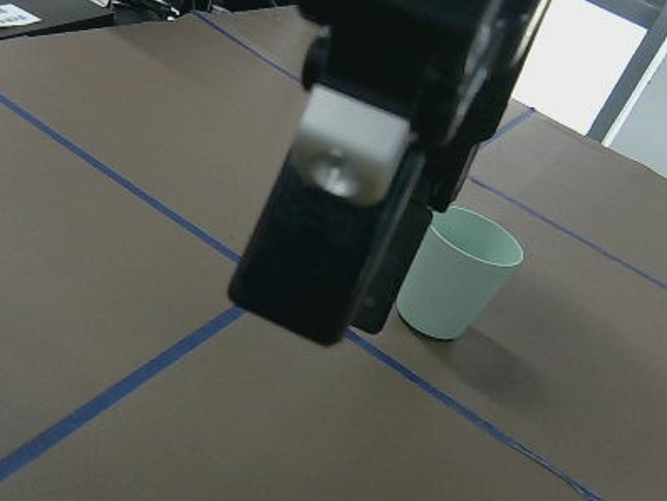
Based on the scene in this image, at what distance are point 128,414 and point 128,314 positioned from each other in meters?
0.087

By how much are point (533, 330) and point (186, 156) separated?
1.127ft

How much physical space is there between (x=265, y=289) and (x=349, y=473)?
1.146 feet

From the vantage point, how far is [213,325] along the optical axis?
524 mm

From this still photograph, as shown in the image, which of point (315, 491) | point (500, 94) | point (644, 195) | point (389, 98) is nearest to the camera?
point (389, 98)

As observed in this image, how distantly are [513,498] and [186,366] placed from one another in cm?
22.2

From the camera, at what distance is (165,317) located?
0.513 m

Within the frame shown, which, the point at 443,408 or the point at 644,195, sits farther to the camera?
the point at 644,195

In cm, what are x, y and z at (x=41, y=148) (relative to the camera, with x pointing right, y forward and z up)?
(-24.0, 62.5, 8.4)

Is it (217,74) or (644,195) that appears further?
(644,195)

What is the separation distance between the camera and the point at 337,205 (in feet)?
0.427

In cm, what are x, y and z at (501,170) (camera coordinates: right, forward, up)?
(20.5, 97.1, 9.9)

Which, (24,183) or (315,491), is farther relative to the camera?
(24,183)

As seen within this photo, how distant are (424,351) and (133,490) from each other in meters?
0.268

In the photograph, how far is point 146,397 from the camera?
1.470 ft

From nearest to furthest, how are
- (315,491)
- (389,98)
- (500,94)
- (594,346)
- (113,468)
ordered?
(389,98), (500,94), (113,468), (315,491), (594,346)

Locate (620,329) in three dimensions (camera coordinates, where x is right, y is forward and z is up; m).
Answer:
(0.266, 0.743, -0.073)

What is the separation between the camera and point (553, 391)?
2.020 feet

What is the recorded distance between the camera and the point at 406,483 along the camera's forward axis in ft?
1.548

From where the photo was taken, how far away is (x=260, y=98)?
2.882 feet

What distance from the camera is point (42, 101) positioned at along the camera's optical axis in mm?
687

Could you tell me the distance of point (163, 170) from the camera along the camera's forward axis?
2.194 ft

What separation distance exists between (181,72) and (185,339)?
1.445 ft
